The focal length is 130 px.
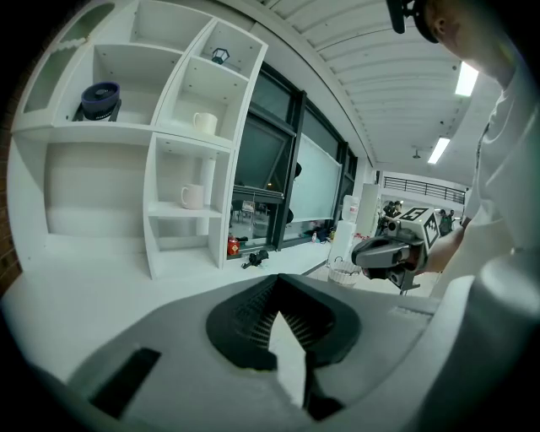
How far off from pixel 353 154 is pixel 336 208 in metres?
1.795

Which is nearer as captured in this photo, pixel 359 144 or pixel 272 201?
pixel 272 201

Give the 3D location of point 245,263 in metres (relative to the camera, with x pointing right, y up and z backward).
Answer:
(-0.270, -0.477, -1.188)

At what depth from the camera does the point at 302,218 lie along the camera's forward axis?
2024 millimetres

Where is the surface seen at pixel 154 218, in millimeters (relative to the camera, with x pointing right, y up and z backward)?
(-504, -13, -431)

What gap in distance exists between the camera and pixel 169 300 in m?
0.291

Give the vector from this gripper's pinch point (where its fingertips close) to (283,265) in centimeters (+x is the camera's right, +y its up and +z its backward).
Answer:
(11.2, -52.6, -129.4)

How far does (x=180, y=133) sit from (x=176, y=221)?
45.5 centimetres

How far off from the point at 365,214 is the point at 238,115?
369.0 centimetres

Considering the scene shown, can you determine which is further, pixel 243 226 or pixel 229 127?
pixel 243 226

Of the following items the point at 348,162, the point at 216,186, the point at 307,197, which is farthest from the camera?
the point at 348,162

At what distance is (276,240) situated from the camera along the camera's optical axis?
1.662m

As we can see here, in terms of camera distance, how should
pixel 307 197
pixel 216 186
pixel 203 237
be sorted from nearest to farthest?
pixel 216 186 < pixel 203 237 < pixel 307 197

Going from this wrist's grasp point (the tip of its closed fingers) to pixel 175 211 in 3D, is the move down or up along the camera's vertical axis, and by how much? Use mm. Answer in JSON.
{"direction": "up", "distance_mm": 66}

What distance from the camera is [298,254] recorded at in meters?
1.699

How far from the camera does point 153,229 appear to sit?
407 millimetres

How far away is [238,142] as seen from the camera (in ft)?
1.462

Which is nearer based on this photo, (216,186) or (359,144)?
(216,186)

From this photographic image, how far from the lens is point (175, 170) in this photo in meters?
0.560

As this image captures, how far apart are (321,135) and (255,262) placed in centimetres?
235.1

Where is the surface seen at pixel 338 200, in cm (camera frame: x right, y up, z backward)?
(149.5, 33.4, -268.6)

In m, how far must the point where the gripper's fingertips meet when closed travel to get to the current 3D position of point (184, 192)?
0.477

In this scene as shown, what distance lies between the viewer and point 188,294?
342 mm

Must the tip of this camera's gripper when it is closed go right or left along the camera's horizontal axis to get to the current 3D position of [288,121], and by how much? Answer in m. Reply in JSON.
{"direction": "right", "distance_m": 0.198}

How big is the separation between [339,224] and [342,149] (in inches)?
70.81

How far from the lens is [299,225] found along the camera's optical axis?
7.141ft

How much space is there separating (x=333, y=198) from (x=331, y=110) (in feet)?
5.794
